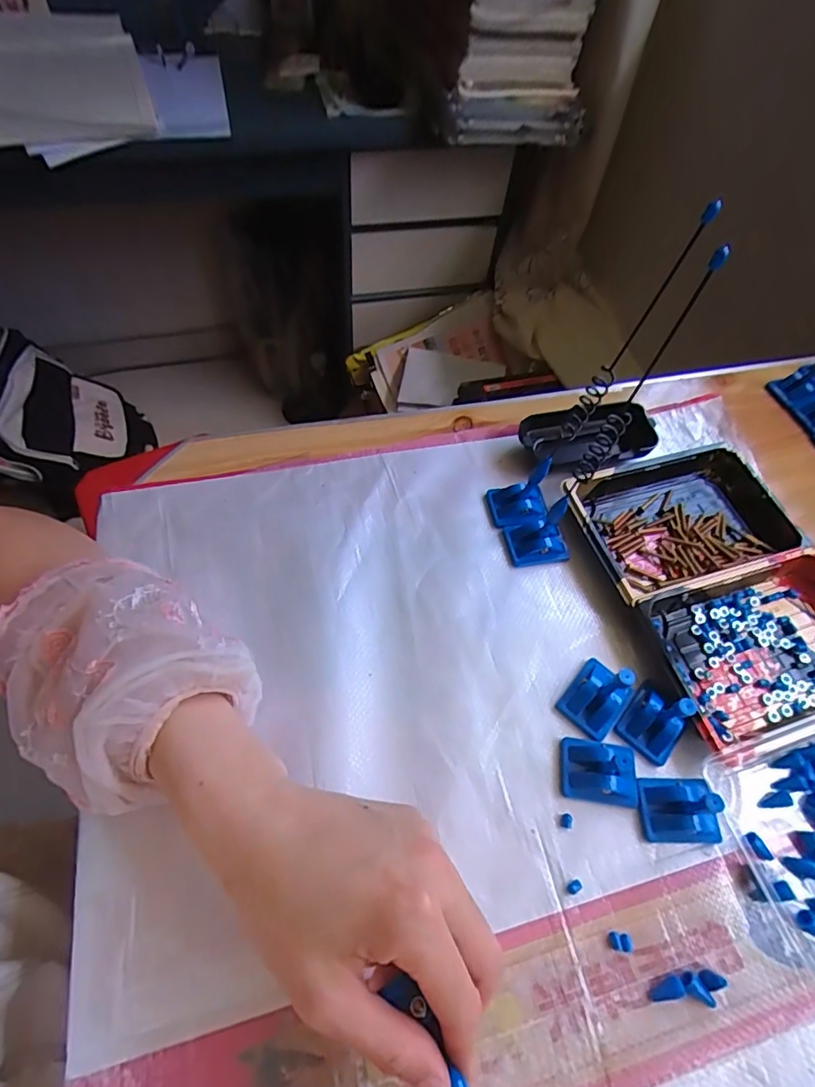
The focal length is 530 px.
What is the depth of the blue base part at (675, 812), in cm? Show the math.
Edges: (637, 808), (724, 808)
Real size ≈ 4.9 cm
Apparent size = 724 − 637 = 87 px
Distance = focal length × real size / apparent size = 530 × 4.9 / 87 = 29.9 cm
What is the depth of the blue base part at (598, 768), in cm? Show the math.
Edges: (559, 774), (636, 774)
Real size ≈ 4.6 cm
Apparent size = 636 − 559 = 77 px
Distance = focal length × real size / apparent size = 530 × 4.6 / 77 = 31.7 cm
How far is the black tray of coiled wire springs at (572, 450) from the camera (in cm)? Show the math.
Edges: (522, 446), (654, 426)
Real size ≈ 11.0 cm
Apparent size = √((654 − 522)² + (446 − 426)²) = 134 px
Distance = focal length × real size / apparent size = 530 × 11.0 / 134 = 43.5 cm
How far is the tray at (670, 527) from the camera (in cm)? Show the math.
Edges: (563, 485), (807, 545)
Real size ≈ 19.3 cm
Apparent size = √((807 − 563)² + (545 − 485)²) = 251 px
Distance = focal length × real size / apparent size = 530 × 19.3 / 251 = 40.8 cm
